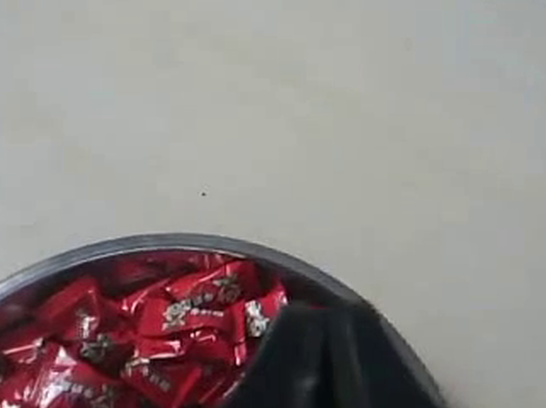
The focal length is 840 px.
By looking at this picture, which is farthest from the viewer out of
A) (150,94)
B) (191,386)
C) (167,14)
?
(167,14)

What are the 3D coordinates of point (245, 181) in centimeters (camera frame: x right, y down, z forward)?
(-1.4, -1.2, 44.6)

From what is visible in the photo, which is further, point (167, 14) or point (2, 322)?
point (167, 14)

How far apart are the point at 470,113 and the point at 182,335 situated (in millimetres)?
221

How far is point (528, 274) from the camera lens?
0.42 metres

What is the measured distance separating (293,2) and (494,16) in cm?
13.0

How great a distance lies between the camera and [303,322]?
108mm

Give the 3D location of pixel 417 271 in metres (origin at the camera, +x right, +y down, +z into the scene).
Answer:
(0.072, 0.033, 0.418)

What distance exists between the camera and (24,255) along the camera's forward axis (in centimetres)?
41.7

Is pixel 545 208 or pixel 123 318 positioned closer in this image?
pixel 123 318

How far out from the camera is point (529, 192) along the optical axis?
0.45 m

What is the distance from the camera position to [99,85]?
47.9 centimetres

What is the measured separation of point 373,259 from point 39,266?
157mm

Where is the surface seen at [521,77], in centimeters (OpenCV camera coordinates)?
(15.1, -7.7, 49.7)

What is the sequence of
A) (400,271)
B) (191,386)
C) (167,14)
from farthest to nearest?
(167,14) → (400,271) → (191,386)

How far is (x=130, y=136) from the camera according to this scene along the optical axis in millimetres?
460

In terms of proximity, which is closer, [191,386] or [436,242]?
[191,386]

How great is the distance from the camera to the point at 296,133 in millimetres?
465

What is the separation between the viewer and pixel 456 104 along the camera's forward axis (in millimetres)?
482

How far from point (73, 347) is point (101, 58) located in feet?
0.62

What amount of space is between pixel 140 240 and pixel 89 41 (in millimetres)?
171

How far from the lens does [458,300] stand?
1.343ft

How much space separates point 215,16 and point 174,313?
8.72 inches
